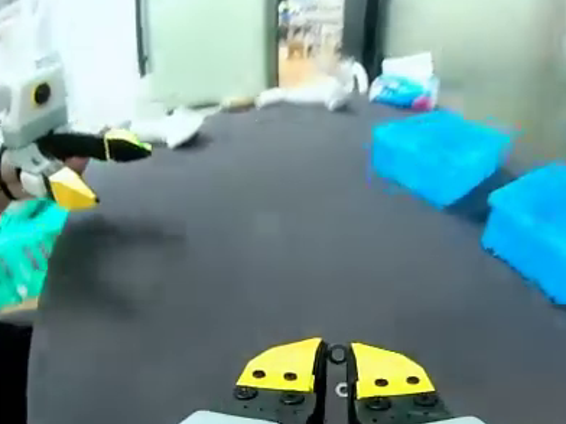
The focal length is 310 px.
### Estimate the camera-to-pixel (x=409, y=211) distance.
11.3 inches

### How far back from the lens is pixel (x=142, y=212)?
12.3 inches

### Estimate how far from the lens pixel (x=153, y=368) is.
6.7 inches

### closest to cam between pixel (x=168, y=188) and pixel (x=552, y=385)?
Pixel (x=552, y=385)

